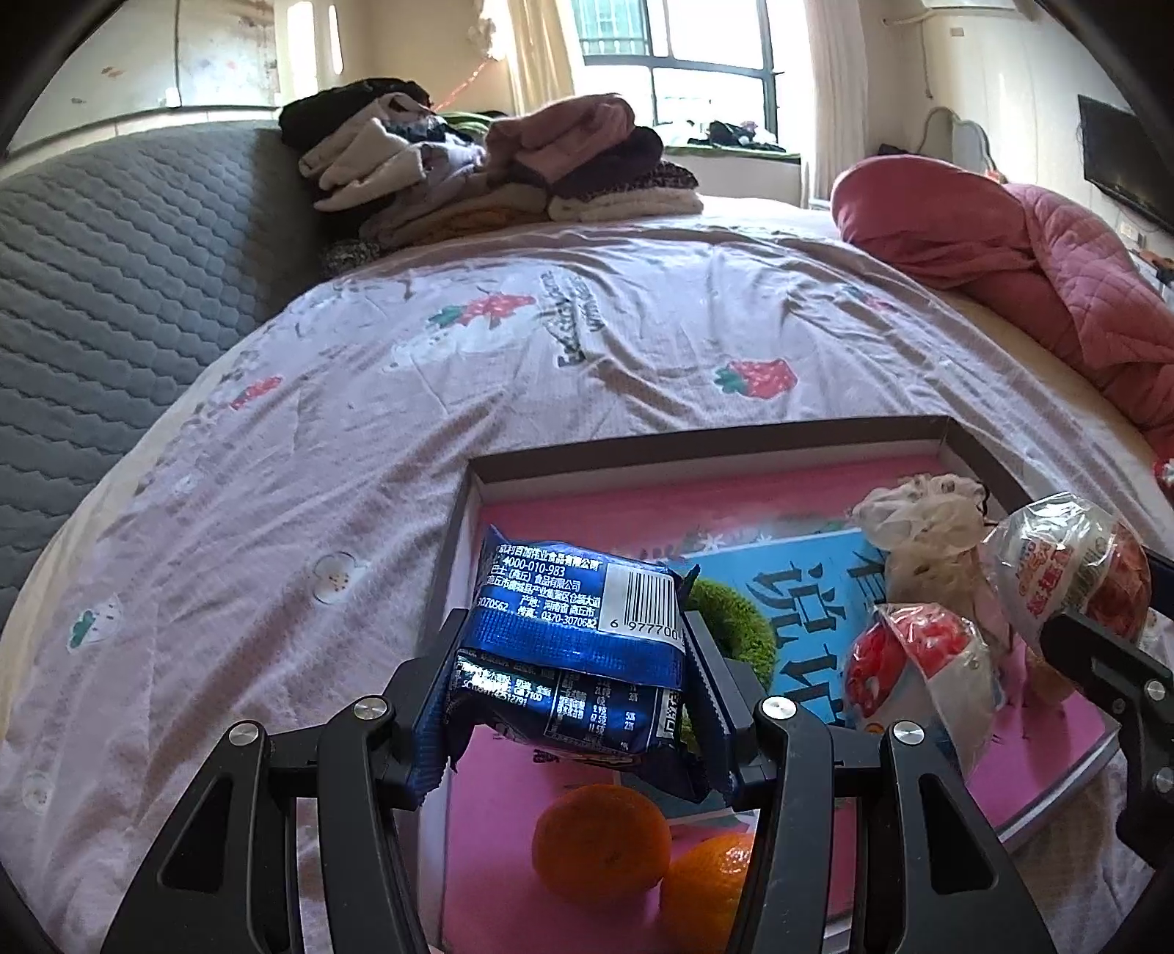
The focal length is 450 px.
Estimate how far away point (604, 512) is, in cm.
22.5
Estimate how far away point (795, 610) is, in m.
0.169
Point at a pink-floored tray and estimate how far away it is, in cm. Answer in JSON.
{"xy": [642, 508], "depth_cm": 22.5}
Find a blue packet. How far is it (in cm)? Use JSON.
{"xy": [548, 604], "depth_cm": 10.1}
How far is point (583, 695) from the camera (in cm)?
8.7
